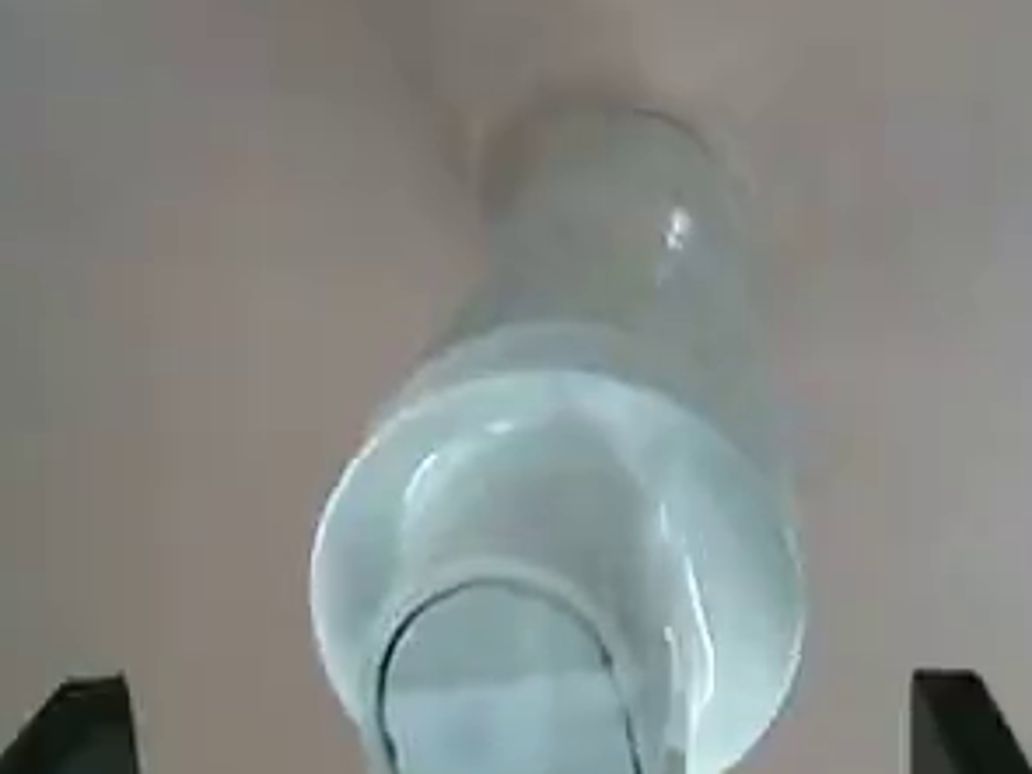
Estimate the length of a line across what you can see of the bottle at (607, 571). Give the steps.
Real size ≈ 5.8 cm
Edge pixels: (358, 454), (795, 660)
Size in pixels = √((795 − 358)² + (660 − 454)²) = 483 px
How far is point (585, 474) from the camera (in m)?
0.156
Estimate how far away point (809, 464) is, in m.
0.392
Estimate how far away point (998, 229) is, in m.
0.374
